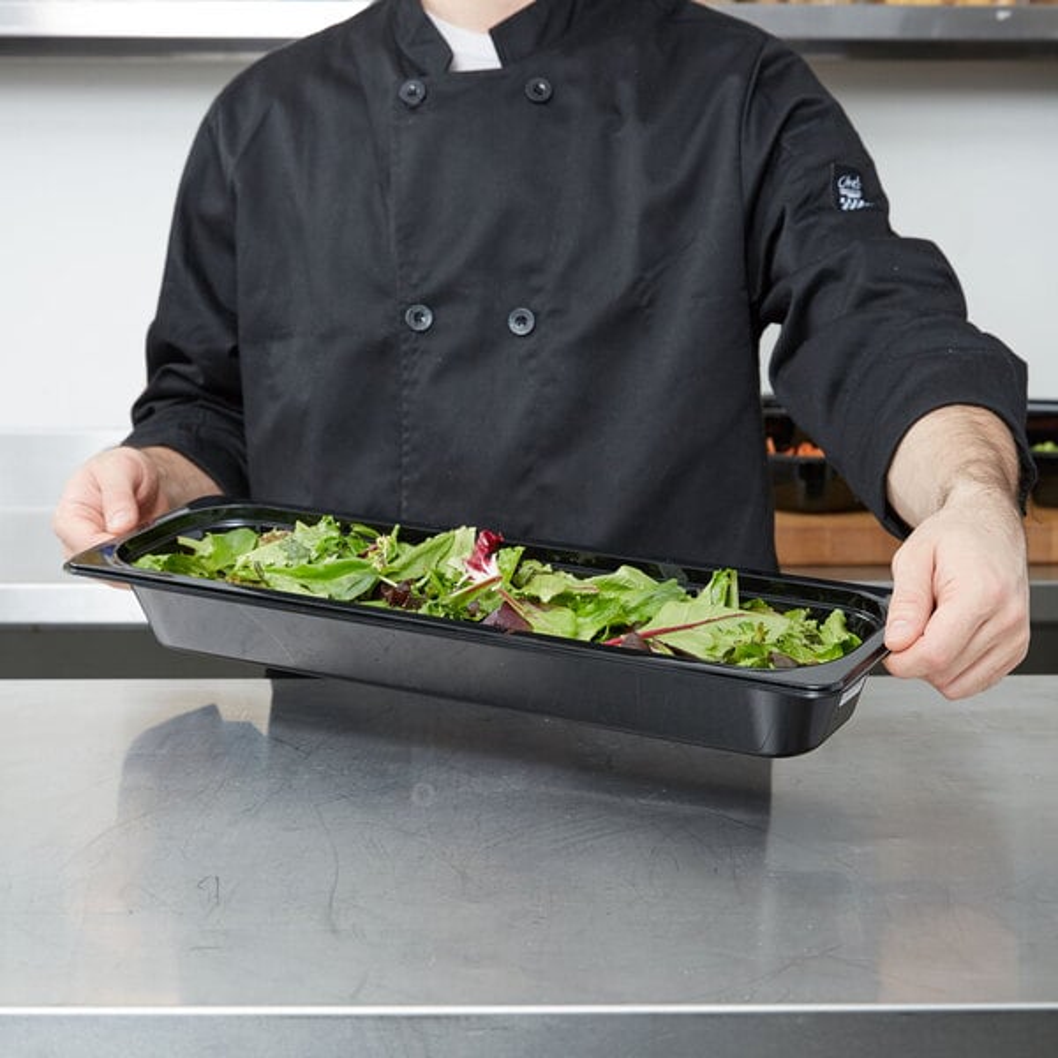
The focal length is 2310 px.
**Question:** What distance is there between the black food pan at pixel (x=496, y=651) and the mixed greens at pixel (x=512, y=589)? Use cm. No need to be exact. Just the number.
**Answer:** 11

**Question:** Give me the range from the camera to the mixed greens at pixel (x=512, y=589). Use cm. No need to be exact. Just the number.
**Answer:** 154

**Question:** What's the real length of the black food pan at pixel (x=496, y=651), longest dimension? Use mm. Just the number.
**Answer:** 506

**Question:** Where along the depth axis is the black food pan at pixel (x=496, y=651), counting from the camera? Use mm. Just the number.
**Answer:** 1440

